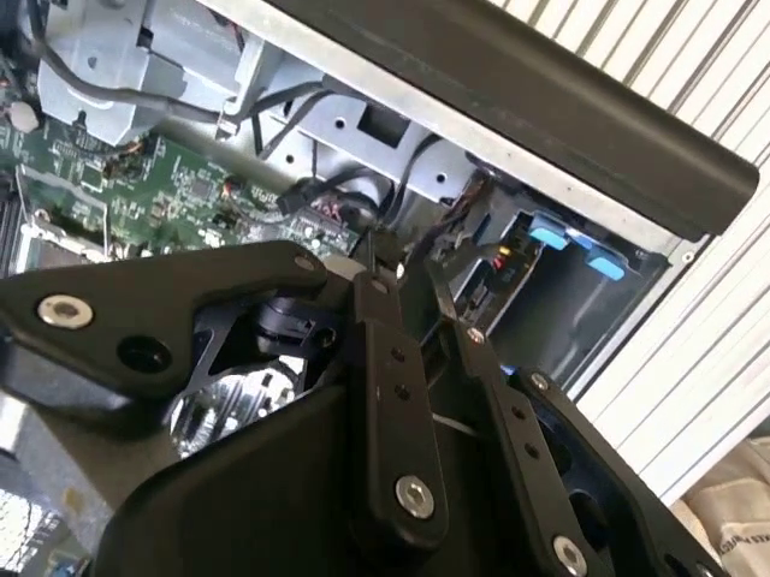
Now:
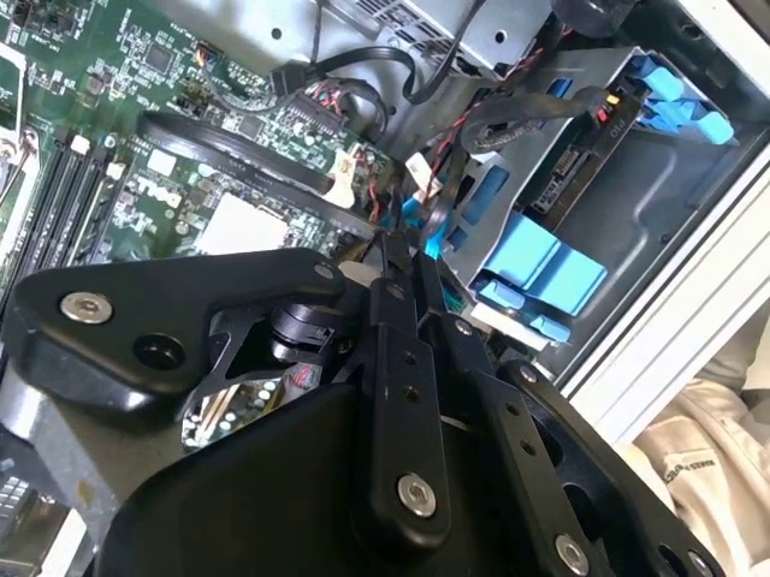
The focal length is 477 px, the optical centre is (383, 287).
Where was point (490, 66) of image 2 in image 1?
[435, 200]
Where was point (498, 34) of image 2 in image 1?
[439, 176]
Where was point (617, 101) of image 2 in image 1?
[508, 252]
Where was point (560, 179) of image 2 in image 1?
[475, 308]
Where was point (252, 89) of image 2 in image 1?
[270, 204]
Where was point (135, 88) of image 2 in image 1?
[185, 210]
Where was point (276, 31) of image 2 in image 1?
[289, 157]
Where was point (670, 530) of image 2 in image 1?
on the gripper
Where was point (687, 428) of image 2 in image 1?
[756, 493]
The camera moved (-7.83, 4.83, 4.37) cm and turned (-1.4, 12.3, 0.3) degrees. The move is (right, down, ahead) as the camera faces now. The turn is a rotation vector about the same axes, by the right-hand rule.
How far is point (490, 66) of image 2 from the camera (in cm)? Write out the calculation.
Same point in image 1: (435, 200)
Lens distortion: small
Corrected for the turn = (435, 200) rotated by (1.4, -12.3, -0.3) degrees = (332, 188)
Parallax in x = 332 − 490 = -158 px
Pixels from centre = 332 − 383 = -51 px
Depth = (focal length × move right − pixels from centre × move ahead) ÷ parallax = (477 × (-7.83) − (-51) × 4.37) ÷ (-158) = (-3734.91 − (-222.87)) ÷ (-158) = -3512.04 ÷ (-158) = 22.2 cm
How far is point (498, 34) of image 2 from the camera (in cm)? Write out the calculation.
Same point in image 1: (439, 176)
Lens distortion: small
Corrected for the turn = (439, 176) rotated by (1.4, -12.3, -0.3) degrees = (336, 164)
Parallax in x = 336 − 498 = -162 px
Pixels from centre = 336 − 383 = -47 px
Depth = (focal length × move right − pixels from centre × move ahead) ÷ parallax = (477 × (-7.83) − (-47) × 4.37) ÷ (-162) = (-3734.91 − (-205.39)) ÷ (-162) = -3529.52 ÷ (-162) = 21.8 cm
